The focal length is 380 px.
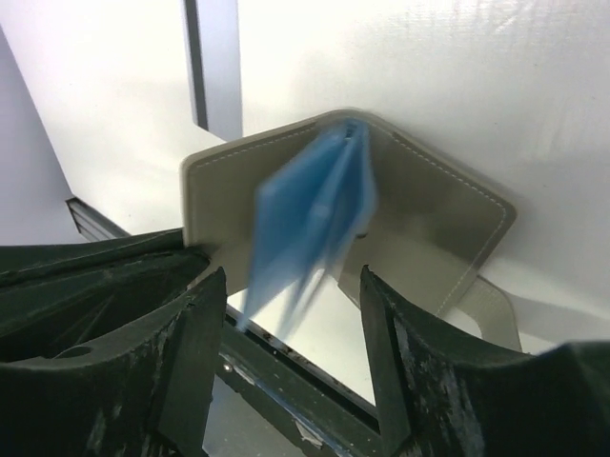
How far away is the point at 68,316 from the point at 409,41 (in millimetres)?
161

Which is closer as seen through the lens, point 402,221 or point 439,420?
point 439,420

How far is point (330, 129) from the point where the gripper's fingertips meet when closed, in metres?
0.063

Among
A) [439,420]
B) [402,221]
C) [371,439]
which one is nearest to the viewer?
[439,420]

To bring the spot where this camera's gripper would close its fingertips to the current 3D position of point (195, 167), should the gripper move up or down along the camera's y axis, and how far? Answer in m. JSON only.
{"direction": "up", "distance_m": 0.041}

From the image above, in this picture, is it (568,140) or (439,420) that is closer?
(439,420)

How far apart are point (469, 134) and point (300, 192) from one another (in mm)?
66

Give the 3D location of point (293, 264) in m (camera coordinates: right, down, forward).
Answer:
(-0.006, 0.014, 0.153)

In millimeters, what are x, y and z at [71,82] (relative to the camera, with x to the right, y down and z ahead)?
(-256, -161, 401)

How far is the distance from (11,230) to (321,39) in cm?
71.3

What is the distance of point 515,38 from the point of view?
4.52 inches

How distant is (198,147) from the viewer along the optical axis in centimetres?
27.5

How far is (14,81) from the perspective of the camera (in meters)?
0.584

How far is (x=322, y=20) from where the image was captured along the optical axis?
6.27 inches

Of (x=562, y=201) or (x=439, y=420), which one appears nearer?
(x=439, y=420)

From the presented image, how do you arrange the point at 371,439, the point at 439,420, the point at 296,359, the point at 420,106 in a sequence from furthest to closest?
the point at 296,359 → the point at 371,439 → the point at 420,106 → the point at 439,420

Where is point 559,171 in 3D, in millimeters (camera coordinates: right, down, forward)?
(83, -19, 122)

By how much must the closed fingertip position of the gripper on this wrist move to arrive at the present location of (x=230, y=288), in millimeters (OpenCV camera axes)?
(-33, 9, 39)

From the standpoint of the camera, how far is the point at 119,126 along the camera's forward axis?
1.187 feet

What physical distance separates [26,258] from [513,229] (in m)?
0.178

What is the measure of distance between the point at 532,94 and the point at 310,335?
8.39 inches

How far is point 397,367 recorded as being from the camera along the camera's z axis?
0.287 feet

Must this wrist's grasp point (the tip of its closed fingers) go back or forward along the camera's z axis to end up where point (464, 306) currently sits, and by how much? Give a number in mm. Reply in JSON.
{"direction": "forward", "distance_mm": 21}

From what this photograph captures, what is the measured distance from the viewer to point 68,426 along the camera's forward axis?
0.182 ft

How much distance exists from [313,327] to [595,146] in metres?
0.204

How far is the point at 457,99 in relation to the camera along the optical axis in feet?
0.442

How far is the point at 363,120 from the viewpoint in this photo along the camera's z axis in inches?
6.42
